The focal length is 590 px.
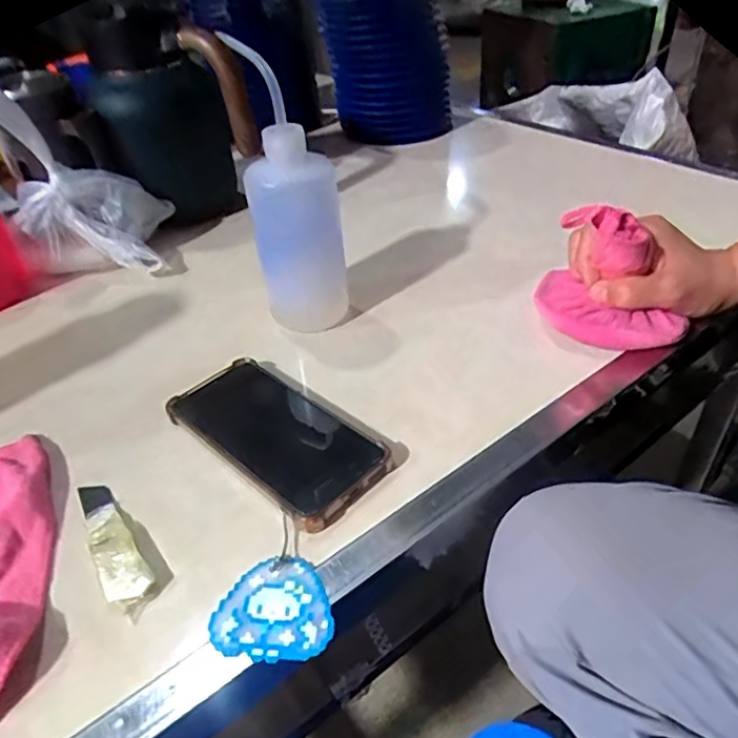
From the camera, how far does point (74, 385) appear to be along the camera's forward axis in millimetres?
475

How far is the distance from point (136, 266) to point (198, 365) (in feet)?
0.510

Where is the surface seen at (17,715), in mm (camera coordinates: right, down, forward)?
(-167, 165, 280)

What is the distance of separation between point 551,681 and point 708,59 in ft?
6.403

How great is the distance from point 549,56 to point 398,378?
177.0 centimetres

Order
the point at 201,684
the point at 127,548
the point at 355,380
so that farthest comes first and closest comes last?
the point at 355,380 > the point at 127,548 > the point at 201,684

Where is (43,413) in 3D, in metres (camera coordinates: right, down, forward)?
(-0.248, 0.034, 0.449)

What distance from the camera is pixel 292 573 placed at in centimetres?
32.9

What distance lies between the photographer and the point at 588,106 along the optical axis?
4.180 ft

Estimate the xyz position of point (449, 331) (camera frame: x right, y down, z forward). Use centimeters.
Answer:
(6.9, -3.2, 50.7)

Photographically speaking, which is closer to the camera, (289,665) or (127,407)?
(289,665)

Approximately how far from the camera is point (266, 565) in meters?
0.332

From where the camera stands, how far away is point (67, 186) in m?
0.588

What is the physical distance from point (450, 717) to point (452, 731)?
0.046 feet

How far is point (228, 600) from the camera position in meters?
0.318

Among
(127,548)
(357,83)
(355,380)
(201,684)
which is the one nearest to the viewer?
(201,684)

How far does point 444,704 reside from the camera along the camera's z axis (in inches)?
27.72

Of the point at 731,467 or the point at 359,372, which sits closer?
the point at 359,372

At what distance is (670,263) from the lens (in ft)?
1.476

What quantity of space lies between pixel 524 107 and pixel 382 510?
1487mm

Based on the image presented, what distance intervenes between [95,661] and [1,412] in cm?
24.4

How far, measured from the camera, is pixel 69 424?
0.443m
